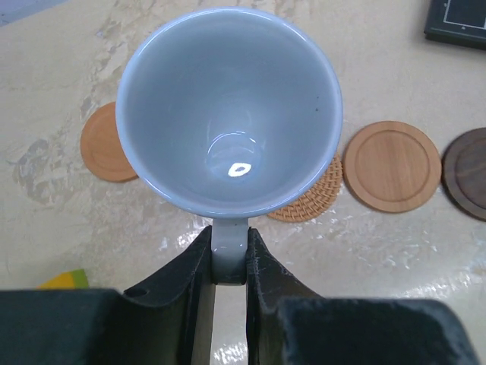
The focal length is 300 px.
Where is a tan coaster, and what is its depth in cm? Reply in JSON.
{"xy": [320, 197], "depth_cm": 28.6}
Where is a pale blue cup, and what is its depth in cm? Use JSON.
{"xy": [230, 103], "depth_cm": 14.8}
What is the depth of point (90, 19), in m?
0.35
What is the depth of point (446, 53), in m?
0.30
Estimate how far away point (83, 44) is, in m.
0.35
